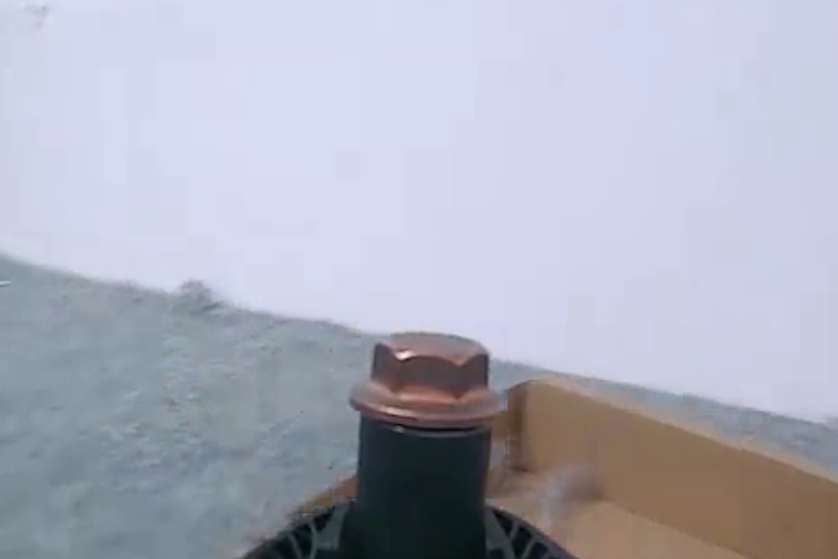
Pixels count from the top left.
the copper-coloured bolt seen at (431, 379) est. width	1.7 cm
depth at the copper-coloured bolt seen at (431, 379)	11.2 cm
